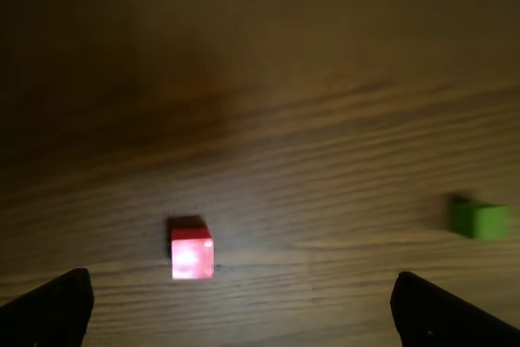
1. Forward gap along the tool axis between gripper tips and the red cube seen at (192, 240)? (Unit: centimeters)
8.5 centimeters
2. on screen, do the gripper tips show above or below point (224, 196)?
Below
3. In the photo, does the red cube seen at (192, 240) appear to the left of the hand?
Yes
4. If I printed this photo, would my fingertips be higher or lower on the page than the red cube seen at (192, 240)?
Lower
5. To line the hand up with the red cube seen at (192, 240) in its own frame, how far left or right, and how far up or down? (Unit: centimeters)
Left 3.5 centimeters, down 5.1 centimeters
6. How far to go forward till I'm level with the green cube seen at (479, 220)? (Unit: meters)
0.144 meters
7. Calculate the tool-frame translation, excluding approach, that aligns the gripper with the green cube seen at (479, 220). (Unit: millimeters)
Right 181 millimeters, down 67 millimeters
